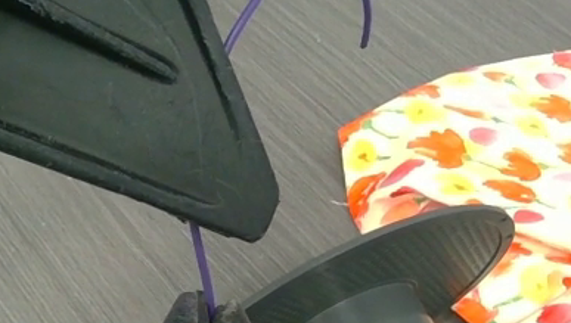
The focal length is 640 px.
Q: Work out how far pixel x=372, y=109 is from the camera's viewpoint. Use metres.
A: Maybe 0.558 m.
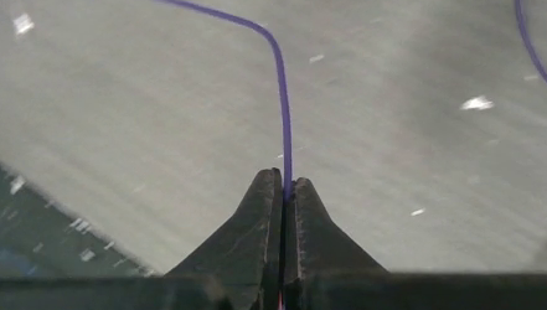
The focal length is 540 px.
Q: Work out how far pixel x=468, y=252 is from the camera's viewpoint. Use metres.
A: Maybe 0.272 m.
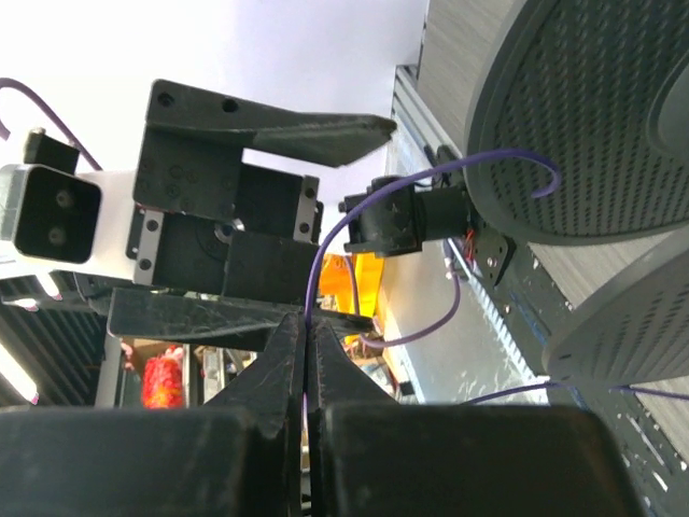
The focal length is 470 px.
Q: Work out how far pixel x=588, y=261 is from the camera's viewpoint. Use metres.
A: Maybe 0.386 m.
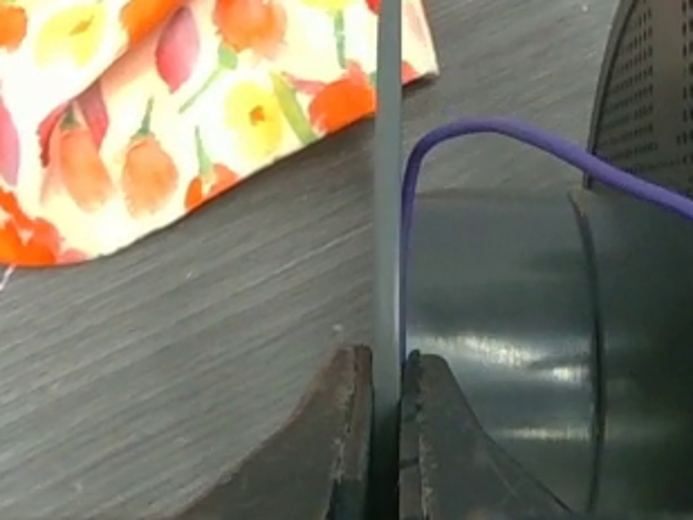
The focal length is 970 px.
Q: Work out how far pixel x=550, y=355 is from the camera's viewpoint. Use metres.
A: Maybe 0.176 m.
